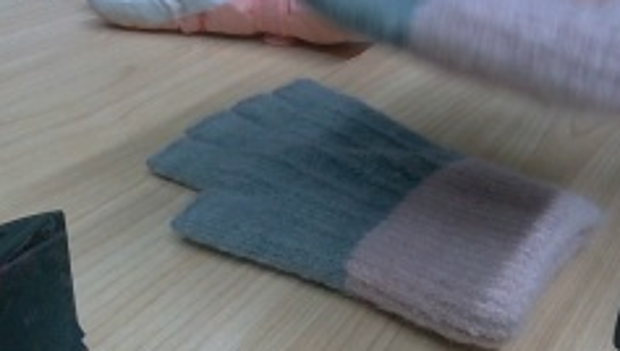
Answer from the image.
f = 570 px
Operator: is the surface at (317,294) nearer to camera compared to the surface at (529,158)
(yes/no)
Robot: Yes.
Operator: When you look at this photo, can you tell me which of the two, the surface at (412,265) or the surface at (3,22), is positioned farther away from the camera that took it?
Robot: The surface at (3,22).
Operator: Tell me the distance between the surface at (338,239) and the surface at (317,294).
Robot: 1.9 cm.
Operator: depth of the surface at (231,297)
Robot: 17.6 cm.
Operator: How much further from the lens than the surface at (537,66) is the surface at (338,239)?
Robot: 5.8 cm.
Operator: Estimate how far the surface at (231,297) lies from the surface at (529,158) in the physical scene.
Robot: 14.7 cm.
